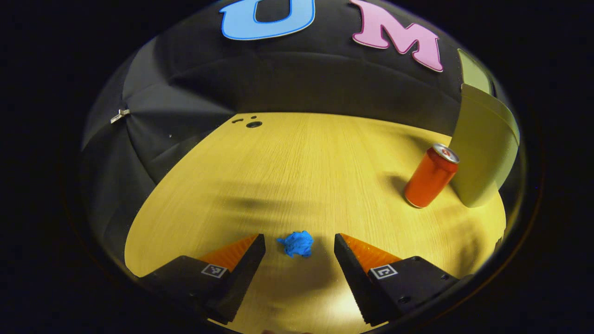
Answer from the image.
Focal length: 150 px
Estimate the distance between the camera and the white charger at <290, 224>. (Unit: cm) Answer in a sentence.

I can't answer that: there isn't a white charger in the photo.

